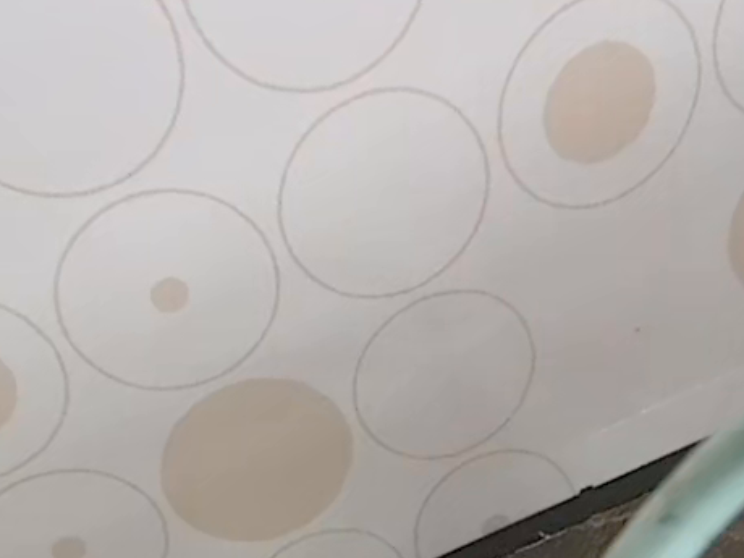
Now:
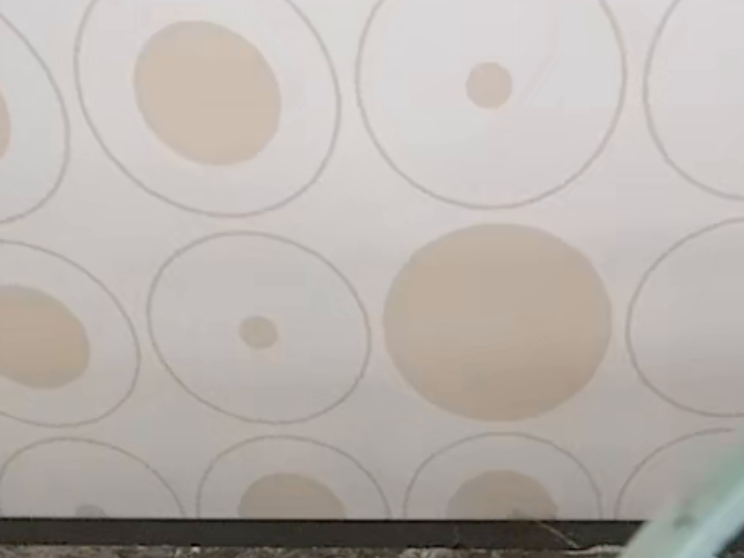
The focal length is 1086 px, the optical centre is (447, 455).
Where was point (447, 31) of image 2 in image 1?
[119, 271]
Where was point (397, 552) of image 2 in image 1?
out of view
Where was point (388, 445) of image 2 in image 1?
out of view
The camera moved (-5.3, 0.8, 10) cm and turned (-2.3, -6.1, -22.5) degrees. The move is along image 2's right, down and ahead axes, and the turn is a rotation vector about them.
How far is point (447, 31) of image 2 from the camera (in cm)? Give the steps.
In image 1: (119, 271)
Lens distortion: small, but non-square pixels can throw off triangulation
Estimated depth ~ 40.7 cm
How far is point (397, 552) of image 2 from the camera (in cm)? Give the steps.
In image 1: out of view, so can't triangulate
Estimated depth ~ 53.8 cm
